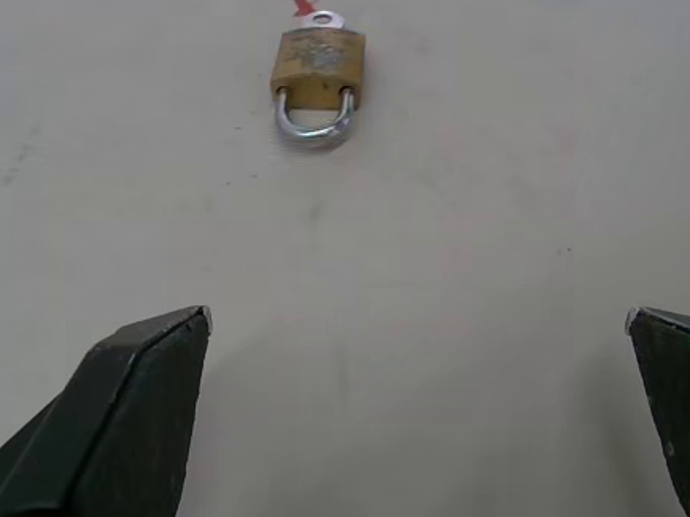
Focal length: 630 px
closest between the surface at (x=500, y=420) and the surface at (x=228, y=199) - the surface at (x=500, y=420)
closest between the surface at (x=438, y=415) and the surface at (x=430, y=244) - the surface at (x=438, y=415)
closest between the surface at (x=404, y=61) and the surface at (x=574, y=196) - the surface at (x=574, y=196)
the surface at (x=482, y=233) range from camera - 0.125 meters
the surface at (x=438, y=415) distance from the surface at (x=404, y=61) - 0.095 meters
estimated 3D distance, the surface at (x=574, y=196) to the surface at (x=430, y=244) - 0.033 meters
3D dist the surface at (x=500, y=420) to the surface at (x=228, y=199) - 0.072 meters
